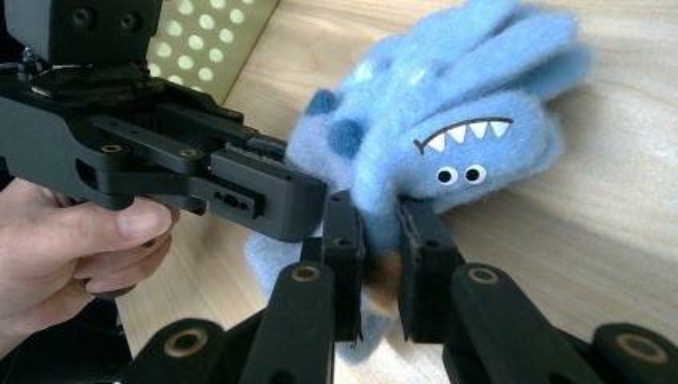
the spot at pixel (24, 74) range from camera:
5 inches
depth reading for the spot at pixel (437, 95):
3 inches
measured depth of the spot at pixel (510, 167):
3 inches
the spot at pixel (152, 58) range from camera:
9 inches
depth reading for the spot at pixel (592, 288):
4 inches
